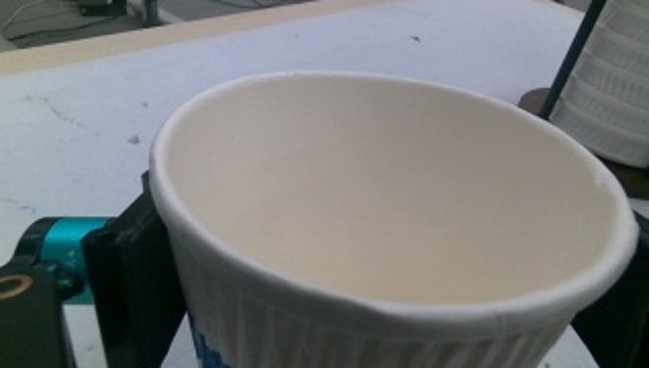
I wonder if the spot at pixel [380, 105] is further away from the camera than the spot at pixel [94, 86]. Answer yes or no.
no
depth of the spot at pixel [435, 31]
In mm, please.
400
In terms of distance to the camera, which is greater: the spot at pixel [33, 41] or the spot at pixel [392, 101]?
spot at pixel [33, 41]
